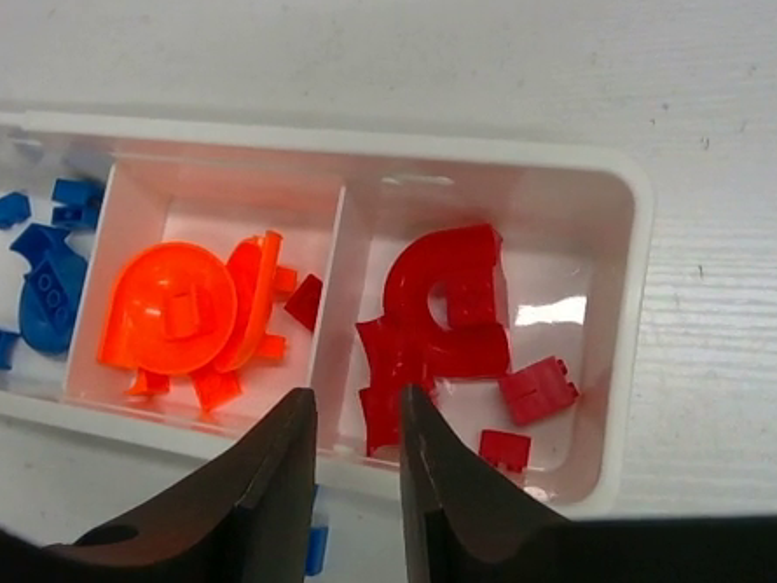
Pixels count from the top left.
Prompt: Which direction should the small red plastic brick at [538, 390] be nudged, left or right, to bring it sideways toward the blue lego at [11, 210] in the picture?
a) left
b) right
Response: a

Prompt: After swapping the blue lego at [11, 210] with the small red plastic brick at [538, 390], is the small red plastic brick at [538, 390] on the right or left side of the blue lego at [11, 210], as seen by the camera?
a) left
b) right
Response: a

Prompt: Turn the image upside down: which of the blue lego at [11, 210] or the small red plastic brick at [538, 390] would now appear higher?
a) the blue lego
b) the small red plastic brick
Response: b

